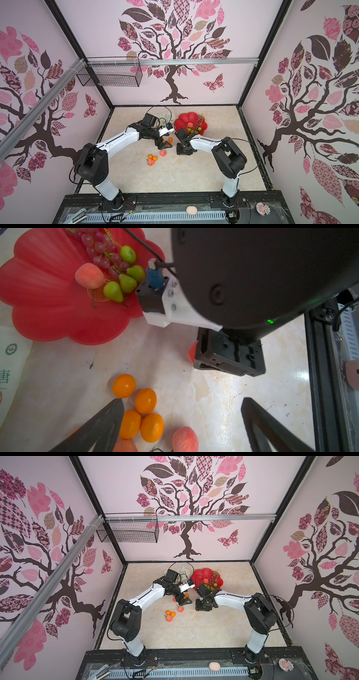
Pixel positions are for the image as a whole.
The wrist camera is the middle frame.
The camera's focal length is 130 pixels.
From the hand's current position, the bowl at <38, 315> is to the left.
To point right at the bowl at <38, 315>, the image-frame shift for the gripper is up.
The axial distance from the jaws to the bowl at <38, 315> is 12.6 cm.
